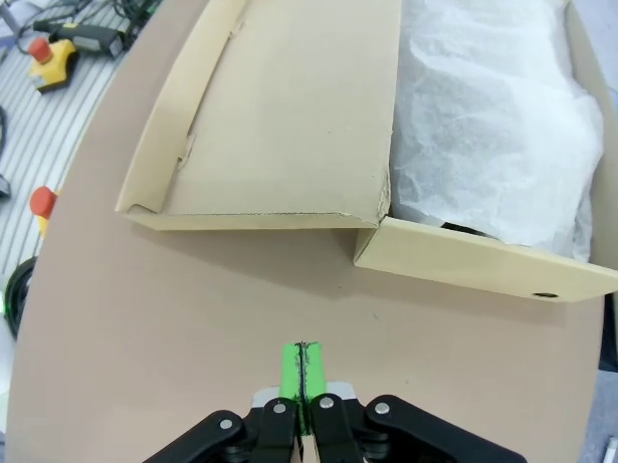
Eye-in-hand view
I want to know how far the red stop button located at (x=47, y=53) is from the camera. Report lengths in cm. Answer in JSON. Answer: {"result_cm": 48.0}
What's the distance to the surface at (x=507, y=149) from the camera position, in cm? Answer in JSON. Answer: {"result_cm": 21.0}
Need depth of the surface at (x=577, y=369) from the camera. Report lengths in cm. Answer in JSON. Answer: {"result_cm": 27.9}
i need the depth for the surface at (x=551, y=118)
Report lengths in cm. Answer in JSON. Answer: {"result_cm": 22.0}
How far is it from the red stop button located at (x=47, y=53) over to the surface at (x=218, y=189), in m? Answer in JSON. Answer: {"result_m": 0.526}
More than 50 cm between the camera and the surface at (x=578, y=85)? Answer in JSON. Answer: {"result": false}
